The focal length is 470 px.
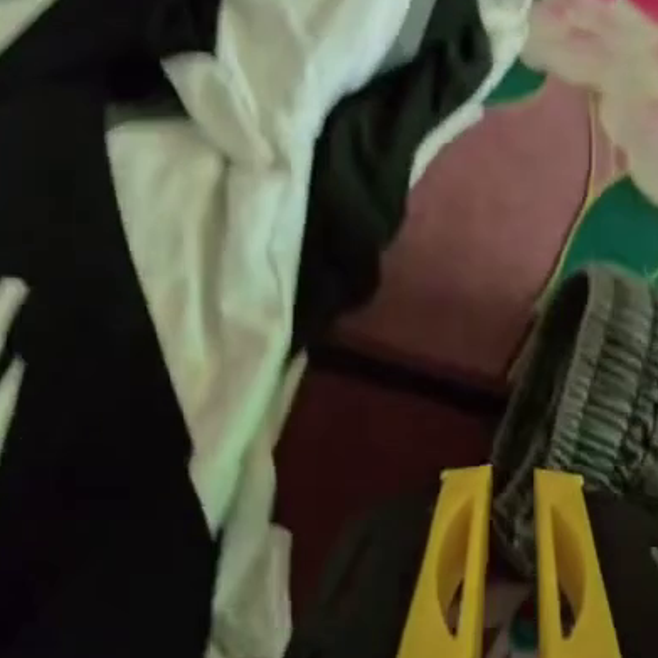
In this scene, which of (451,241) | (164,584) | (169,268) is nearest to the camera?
(164,584)

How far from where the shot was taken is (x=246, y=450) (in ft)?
0.67

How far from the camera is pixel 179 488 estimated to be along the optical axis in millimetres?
178

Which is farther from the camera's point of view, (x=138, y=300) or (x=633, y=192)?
(x=633, y=192)

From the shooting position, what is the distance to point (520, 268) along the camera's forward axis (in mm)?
295

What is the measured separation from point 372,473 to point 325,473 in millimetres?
25

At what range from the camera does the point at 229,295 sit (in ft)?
0.71

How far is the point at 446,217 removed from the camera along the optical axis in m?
0.30

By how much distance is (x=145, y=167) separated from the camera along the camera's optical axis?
0.24 meters

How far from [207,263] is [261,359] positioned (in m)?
0.05

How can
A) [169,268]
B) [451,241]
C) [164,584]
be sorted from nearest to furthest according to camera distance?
[164,584] < [169,268] < [451,241]

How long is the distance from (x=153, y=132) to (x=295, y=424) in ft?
0.56

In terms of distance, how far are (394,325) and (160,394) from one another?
0.432 feet

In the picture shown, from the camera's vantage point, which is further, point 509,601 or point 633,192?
point 633,192

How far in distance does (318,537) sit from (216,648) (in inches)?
3.07

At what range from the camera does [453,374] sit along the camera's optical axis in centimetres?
26.2

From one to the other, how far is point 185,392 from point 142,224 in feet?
0.28

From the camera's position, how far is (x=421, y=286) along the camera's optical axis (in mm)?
283

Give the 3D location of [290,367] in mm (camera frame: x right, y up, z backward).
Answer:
(-19, -18, -243)

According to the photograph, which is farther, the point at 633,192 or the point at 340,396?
the point at 633,192

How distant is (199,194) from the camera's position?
0.755 feet

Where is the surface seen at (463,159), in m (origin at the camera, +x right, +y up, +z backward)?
(0.086, 0.124, -0.329)

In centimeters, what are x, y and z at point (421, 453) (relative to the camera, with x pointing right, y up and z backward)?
(4.8, -6.5, -24.4)
